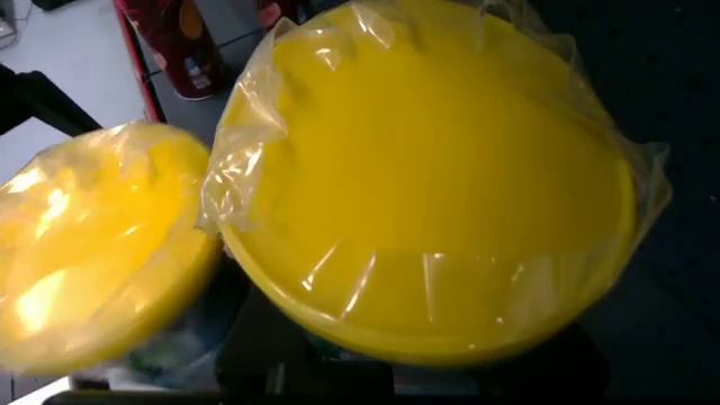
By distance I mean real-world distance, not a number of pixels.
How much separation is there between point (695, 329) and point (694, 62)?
7.02 inches

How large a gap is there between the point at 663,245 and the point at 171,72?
1.499 feet

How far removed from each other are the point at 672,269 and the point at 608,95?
13.1cm

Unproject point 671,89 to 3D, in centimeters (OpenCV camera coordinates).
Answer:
(17.7, -6.5, 20.8)

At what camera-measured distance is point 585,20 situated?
0.775ft

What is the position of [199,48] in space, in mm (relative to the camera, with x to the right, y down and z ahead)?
(-159, -156, 370)

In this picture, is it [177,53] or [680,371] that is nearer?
[680,371]

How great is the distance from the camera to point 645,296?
0.866 ft

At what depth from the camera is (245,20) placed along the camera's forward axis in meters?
0.49

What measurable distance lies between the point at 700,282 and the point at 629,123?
0.12 m

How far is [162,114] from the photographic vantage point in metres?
0.41

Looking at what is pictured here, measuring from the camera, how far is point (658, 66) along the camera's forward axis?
20.9 centimetres

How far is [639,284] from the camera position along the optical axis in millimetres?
269

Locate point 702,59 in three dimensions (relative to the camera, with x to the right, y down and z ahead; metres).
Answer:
(0.177, -0.075, 0.190)

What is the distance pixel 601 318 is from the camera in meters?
0.26

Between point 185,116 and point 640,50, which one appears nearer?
point 640,50

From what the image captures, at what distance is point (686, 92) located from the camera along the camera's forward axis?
202 mm

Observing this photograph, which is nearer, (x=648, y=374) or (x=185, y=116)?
(x=648, y=374)

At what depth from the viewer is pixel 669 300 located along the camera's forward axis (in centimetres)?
26.2

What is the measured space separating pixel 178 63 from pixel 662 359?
18.60 inches

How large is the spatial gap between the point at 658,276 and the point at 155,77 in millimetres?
536
